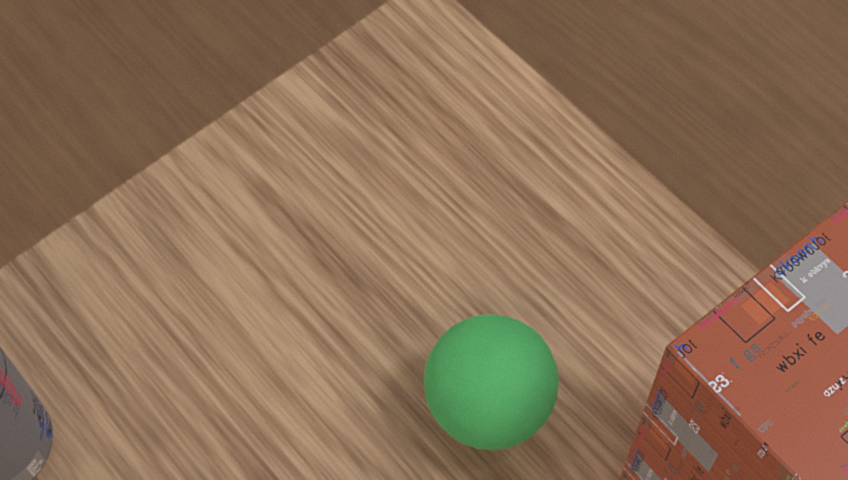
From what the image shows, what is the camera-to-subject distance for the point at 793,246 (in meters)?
0.422

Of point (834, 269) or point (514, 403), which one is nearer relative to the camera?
point (834, 269)

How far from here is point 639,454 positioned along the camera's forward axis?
0.484m

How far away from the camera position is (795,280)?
0.416 meters

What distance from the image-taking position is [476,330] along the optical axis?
53.7cm

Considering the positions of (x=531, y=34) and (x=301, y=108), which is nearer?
(x=301, y=108)

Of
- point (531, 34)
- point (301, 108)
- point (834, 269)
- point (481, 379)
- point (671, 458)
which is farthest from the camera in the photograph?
point (531, 34)

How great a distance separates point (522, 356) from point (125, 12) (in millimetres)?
1088

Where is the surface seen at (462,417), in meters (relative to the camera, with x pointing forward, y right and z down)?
(0.531, 0.016, 0.072)

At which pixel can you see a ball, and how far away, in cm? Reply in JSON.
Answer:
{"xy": [491, 381], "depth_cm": 52.5}

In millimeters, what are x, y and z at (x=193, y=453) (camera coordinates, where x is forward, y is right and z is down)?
(570, -100, 93)

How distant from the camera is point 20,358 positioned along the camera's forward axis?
59.3 centimetres

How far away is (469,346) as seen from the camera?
532 mm

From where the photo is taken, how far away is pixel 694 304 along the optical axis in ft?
1.967

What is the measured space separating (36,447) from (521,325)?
21.0 cm

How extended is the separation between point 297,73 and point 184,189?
85mm

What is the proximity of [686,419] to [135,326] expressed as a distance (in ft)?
0.911

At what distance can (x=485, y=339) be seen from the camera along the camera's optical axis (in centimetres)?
53.2
